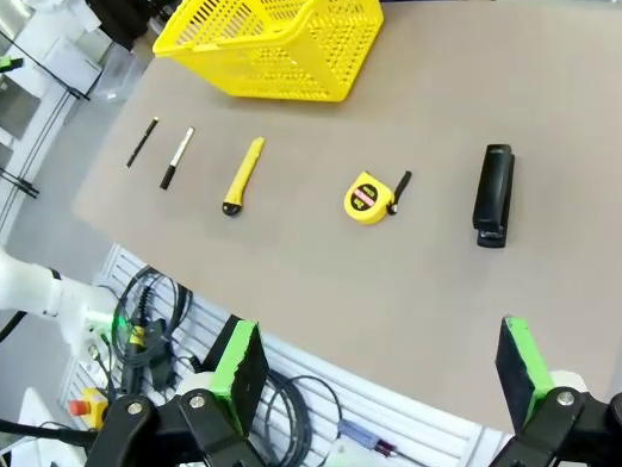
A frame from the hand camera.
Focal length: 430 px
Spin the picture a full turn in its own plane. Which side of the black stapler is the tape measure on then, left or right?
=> left
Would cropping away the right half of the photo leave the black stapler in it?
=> no
